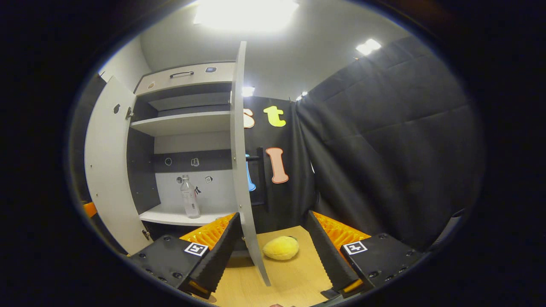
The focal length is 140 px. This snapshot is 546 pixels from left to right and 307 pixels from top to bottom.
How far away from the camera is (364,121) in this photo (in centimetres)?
67.4

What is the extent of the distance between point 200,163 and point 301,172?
0.769 metres

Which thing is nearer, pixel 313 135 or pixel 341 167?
pixel 341 167

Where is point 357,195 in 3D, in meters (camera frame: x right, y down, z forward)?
(0.525, 0.271, 0.702)

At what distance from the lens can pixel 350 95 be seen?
2.472ft

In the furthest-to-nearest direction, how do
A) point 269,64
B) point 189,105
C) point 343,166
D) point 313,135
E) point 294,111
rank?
1. point 269,64
2. point 294,111
3. point 313,135
4. point 343,166
5. point 189,105

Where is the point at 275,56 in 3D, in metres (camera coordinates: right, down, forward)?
(0.032, -1.785, 1.579)

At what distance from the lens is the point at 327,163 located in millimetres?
963

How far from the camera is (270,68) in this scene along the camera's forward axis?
1.883m

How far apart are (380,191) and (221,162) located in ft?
3.134

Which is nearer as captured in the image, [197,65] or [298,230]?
[197,65]

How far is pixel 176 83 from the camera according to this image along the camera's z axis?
1.167 feet

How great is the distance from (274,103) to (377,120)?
1.015m

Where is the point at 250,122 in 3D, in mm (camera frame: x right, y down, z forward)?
(-186, -323, 1070)

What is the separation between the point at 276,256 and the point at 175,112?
1.016 metres

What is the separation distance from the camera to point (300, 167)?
1114 mm

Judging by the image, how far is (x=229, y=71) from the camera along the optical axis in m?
0.443

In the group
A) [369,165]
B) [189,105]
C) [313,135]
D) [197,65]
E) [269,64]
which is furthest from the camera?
[269,64]

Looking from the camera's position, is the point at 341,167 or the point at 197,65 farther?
the point at 341,167

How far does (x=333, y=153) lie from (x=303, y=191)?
42.0cm

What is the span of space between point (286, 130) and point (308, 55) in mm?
1644

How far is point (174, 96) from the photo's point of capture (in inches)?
17.01

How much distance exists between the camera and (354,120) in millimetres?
746
